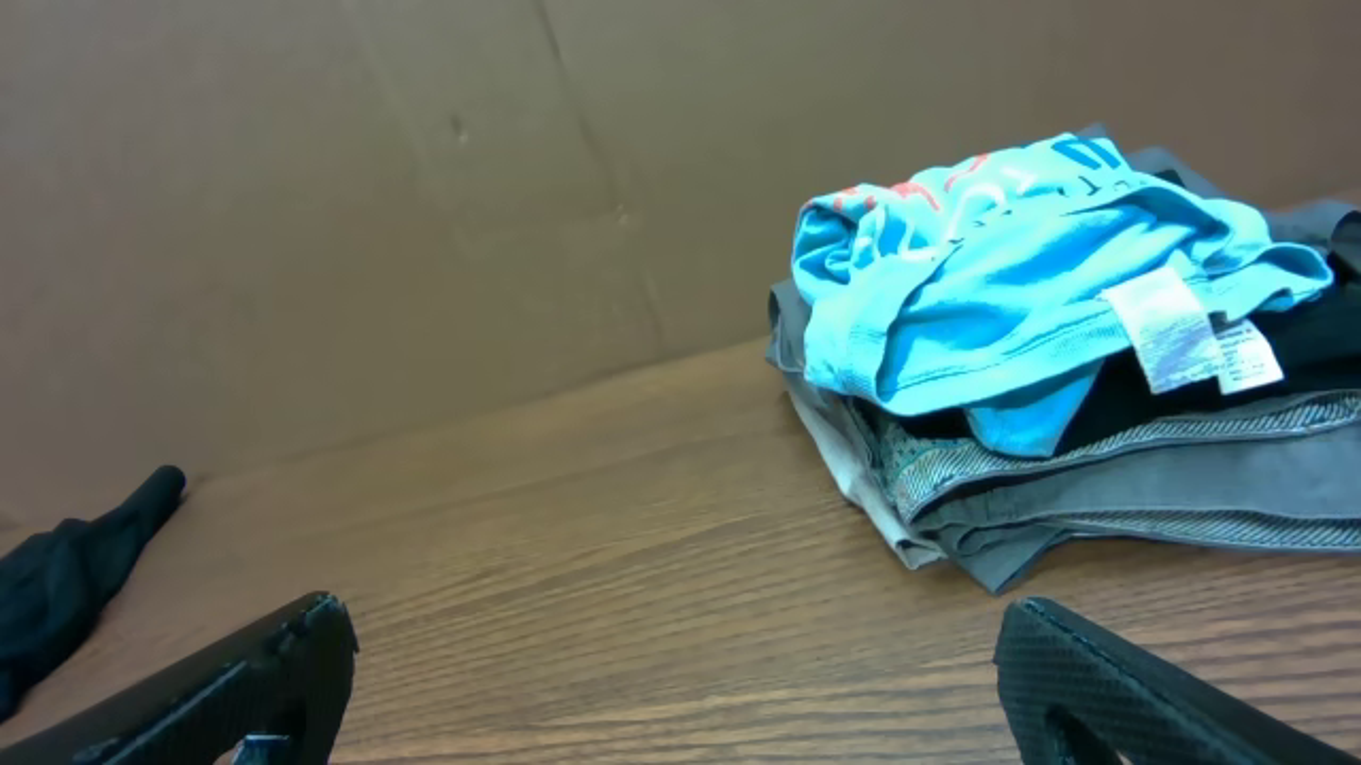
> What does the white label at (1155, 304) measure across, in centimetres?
Something like 2.8 cm.
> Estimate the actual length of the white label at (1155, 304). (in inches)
1.8 in.
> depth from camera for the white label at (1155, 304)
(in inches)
The white label at (1155, 304) sits about 10.4 in away.
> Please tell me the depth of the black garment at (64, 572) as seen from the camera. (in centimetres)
57.4 cm from the camera.
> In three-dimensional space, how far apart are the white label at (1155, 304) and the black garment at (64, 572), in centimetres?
My estimate is 78.8 cm.
